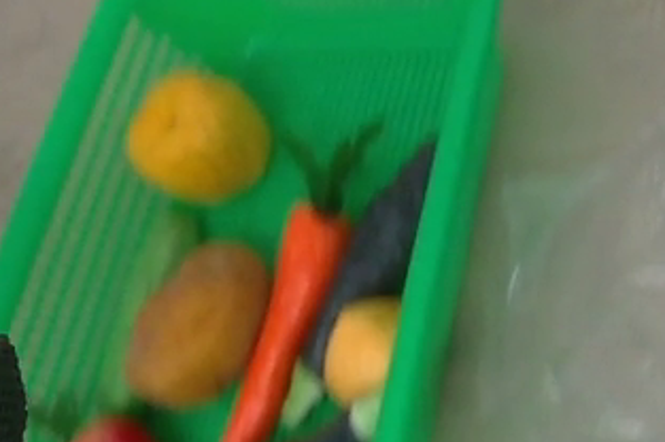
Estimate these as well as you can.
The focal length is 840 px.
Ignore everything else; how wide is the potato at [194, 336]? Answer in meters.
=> roughly 0.062 meters
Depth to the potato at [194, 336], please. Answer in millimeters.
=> Roughly 421 millimeters from the viewpoint.
